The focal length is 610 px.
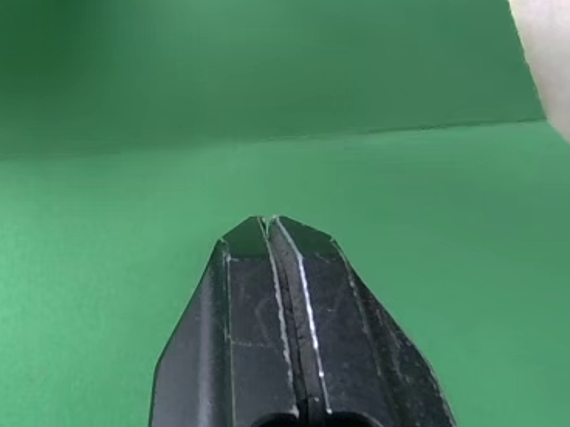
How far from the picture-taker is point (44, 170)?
10.2 centimetres

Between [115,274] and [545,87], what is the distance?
129mm

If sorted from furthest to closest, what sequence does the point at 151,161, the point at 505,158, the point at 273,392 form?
the point at 505,158
the point at 151,161
the point at 273,392

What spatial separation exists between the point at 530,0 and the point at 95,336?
0.542ft

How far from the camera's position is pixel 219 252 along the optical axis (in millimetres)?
77

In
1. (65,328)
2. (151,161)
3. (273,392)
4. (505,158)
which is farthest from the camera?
(505,158)

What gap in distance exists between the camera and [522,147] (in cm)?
15.4

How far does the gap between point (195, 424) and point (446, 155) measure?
0.101 meters

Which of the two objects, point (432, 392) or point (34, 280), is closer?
point (432, 392)

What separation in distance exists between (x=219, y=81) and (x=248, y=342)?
0.234ft

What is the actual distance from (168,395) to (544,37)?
16.4 cm

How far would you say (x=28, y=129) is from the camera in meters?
0.103

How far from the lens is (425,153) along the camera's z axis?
13.9cm

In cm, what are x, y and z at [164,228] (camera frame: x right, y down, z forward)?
(-2.0, 0.2, 10.1)

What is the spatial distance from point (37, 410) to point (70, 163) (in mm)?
44

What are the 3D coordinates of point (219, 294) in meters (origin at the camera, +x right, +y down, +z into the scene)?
(-0.008, 0.009, 0.070)

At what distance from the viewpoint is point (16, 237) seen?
0.093 m

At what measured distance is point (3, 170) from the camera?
100 mm

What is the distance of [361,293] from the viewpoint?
0.071 metres

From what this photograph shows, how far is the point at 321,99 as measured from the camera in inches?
5.22

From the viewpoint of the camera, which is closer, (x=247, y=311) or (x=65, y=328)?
(x=247, y=311)

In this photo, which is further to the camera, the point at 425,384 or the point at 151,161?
the point at 151,161

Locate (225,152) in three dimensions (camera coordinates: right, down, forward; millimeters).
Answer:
(-12, -12, 119)
